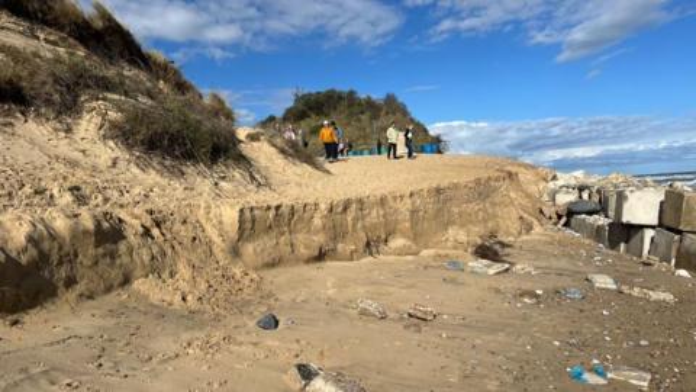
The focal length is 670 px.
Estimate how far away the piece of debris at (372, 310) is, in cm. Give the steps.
Edge pixels: (356, 305), (387, 313)
Real span ≈ 37.1 cm
Apparent span = sqrt((387 - 356)^2 + (313 - 305)^2) = 32 px
Depth = focal length * real span / apparent span = 670 * 37.1 / 32 = 776.8 cm
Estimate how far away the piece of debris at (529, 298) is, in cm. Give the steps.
Edge pixels: (516, 294), (542, 294)
Real span ≈ 37.0 cm
Apparent span = 542 - 516 = 26 px
Depth = focal length * real span / apparent span = 670 * 37.0 / 26 = 953.5 cm
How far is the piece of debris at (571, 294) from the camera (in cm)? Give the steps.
Edge pixels: (559, 293), (583, 293)
Real span ≈ 34.9 cm
Apparent span = 583 - 559 = 24 px
Depth = focal length * real span / apparent span = 670 * 34.9 / 24 = 974.3 cm
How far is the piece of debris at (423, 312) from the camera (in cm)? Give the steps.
Edge pixels: (408, 309), (436, 317)
Real span ≈ 35.5 cm
Apparent span = sqrt((436 - 408)^2 + (317 - 309)^2) = 29 px
Depth = focal length * real span / apparent span = 670 * 35.5 / 29 = 820.2 cm
